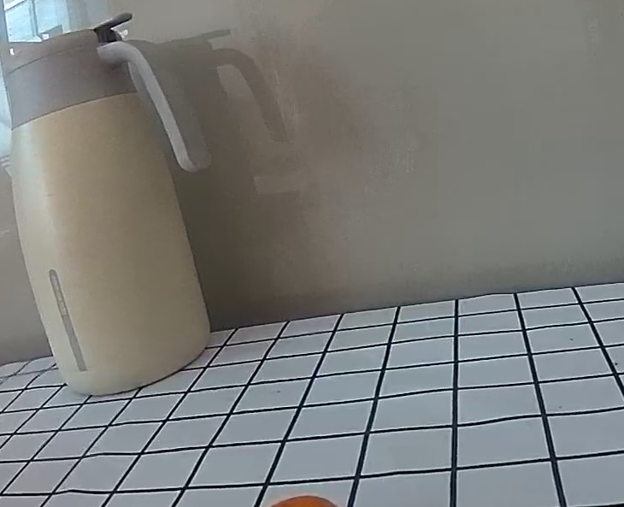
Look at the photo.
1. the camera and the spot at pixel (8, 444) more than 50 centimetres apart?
no
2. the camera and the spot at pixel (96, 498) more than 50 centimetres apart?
no
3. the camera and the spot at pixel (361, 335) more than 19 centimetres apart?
yes
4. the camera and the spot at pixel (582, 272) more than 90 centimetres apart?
no
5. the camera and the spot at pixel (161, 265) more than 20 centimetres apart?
yes
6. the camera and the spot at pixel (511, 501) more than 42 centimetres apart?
no
